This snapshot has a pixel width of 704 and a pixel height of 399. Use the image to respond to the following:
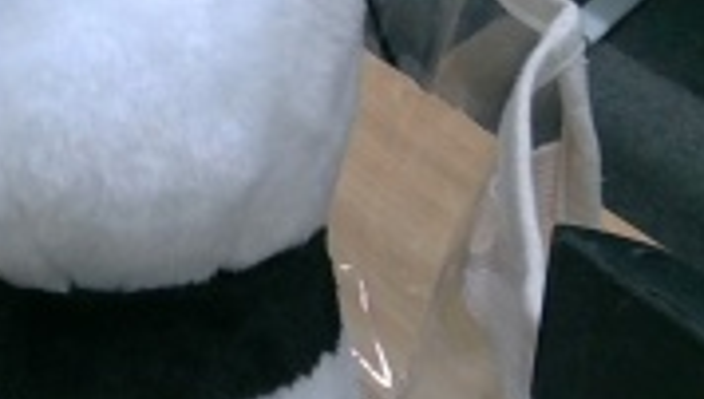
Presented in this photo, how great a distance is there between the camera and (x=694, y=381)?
80mm

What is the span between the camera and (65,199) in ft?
0.506

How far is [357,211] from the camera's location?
0.407 meters

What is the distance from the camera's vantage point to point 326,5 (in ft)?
0.598

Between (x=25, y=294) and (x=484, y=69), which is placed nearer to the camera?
(x=25, y=294)

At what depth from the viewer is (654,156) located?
1.629m

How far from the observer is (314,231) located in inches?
8.44

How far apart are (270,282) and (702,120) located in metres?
1.673

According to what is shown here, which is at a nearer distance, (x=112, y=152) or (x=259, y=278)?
(x=112, y=152)

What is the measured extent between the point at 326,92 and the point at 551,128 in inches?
2.47

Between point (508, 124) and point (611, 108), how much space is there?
1.561 metres

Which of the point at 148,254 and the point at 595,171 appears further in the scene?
the point at 595,171

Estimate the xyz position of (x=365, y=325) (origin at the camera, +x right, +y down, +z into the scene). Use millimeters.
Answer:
(4, 54, 374)

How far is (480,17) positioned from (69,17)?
0.156m

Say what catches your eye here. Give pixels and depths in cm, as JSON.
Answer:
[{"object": "panda", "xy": [136, 140], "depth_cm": 15.4}]

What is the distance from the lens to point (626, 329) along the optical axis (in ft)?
0.290

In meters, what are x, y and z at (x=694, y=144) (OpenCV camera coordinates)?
(0.590, -0.097, 1.682)

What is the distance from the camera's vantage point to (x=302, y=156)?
0.186 m
